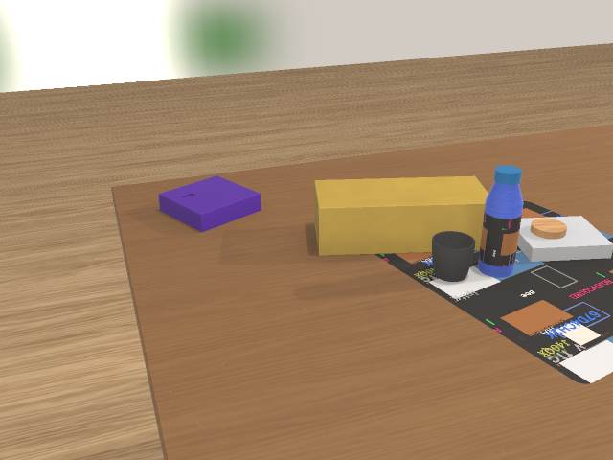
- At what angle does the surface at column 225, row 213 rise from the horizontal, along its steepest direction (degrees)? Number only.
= 90
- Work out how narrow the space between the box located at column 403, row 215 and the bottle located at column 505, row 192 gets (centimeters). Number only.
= 2.7
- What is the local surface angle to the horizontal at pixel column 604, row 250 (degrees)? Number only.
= 89
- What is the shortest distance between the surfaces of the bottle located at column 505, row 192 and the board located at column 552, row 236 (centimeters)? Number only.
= 3.0
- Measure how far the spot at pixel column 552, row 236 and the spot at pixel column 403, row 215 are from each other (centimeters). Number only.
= 19.4
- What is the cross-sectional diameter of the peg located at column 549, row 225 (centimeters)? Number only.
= 4.4
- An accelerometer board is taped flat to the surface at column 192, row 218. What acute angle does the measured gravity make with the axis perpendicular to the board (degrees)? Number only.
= 90
